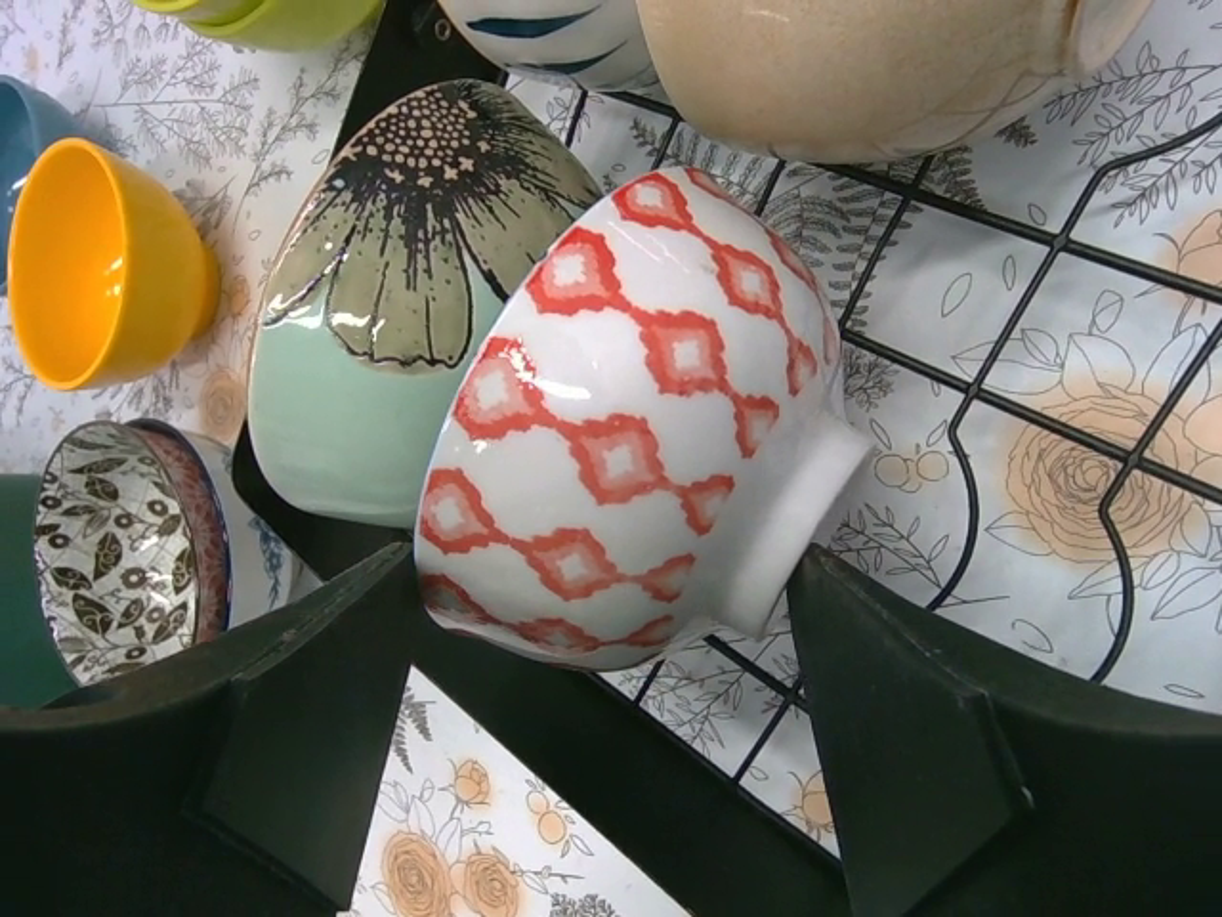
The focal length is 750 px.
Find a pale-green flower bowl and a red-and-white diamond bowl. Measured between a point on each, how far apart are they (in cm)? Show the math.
Pale-green flower bowl: pixel (382, 325), depth ≈ 14.7 cm
Red-and-white diamond bowl: pixel (631, 411), depth ≈ 11.8 cm
Offset in the image plane ≈ 5.2 cm
Depth offset = 14.7 - 11.8 = 2.9 cm
Total distance = sqrt(offset in the image plane^2 + depth offset^2) = sqrt(5.2^2 + 2.9^2) = 6.0 cm
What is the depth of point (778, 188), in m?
0.222
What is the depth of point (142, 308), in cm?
31.8
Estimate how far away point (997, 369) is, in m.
0.193
